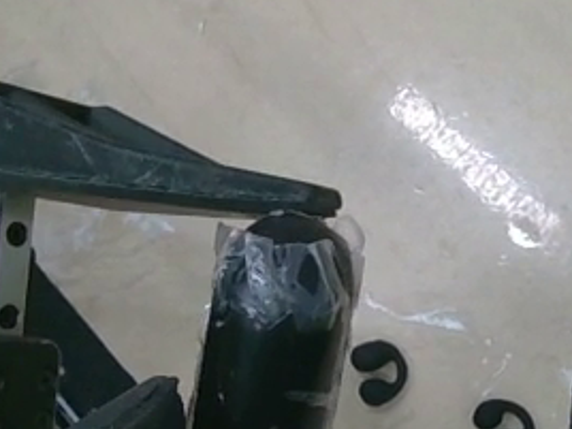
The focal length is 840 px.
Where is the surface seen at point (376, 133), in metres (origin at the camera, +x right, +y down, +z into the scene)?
(0.042, -0.037, 0.388)

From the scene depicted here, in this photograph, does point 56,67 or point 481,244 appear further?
point 56,67

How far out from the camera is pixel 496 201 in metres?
0.358

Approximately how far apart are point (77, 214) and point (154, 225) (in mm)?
45

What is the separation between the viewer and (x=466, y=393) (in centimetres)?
34.0

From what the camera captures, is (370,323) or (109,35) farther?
(109,35)

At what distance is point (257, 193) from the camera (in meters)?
0.157

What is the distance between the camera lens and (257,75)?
420 millimetres

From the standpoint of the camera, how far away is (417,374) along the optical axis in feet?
1.148

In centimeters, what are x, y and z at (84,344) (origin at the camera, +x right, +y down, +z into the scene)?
(-9.6, 6.3, 41.4)

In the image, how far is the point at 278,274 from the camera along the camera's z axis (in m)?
0.143

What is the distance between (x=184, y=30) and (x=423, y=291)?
186 mm

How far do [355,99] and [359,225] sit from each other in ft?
0.200

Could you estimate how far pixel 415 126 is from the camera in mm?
382

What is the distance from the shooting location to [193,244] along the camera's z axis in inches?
16.02

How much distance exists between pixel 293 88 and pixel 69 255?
0.454ft

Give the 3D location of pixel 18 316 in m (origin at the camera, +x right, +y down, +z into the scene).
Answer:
(-0.064, 0.025, 0.210)

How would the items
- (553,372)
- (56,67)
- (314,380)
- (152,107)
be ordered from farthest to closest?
(56,67) → (152,107) → (553,372) → (314,380)

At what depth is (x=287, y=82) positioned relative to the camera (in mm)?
413

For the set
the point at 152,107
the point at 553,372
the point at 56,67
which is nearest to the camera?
the point at 553,372

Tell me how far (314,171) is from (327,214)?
9.25 inches

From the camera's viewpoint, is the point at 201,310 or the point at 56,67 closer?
the point at 201,310

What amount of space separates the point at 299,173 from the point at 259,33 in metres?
0.078
